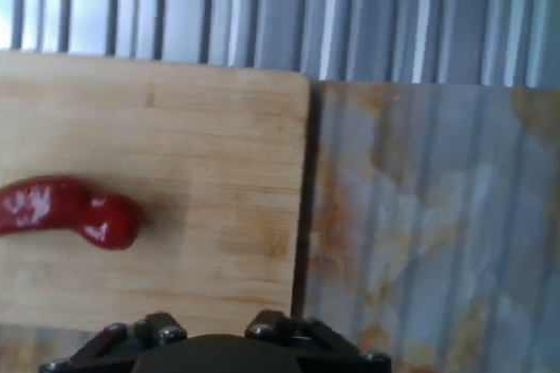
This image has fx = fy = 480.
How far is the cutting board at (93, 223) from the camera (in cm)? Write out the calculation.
Actual size ~ 23.0 cm
Edges: (85, 328), (107, 58)
Size in pixels = sqrt((107 - 85)**2 + (328 - 58)**2) = 271 px
Distance from the camera = focal length * actual size / size in pixels = 480 * 23.0 / 271 = 40.7 cm
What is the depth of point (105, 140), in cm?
39.8
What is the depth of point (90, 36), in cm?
40.9
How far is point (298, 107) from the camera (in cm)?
39.6
